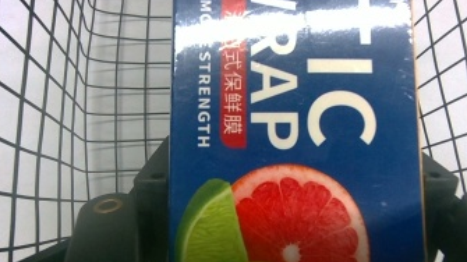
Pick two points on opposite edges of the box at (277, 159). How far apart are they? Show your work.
Physical size ≈ 4.8 cm
Endpoints: (170, 159), (418, 159)
Size in pixels = 418 − 170 = 248 px
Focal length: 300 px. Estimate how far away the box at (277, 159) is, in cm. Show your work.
Depth = focal length × physical size ÷ size in pixels = 300 × 4.8 ÷ 248 = 5.8 cm
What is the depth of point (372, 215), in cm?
5.7
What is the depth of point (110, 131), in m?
0.141
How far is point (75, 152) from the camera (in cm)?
13.8
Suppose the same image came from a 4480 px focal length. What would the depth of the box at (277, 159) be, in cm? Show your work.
Depth = focal length × physical size ÷ size in pixels = 4480 × 4.8 ÷ 248 = 86.7 cm
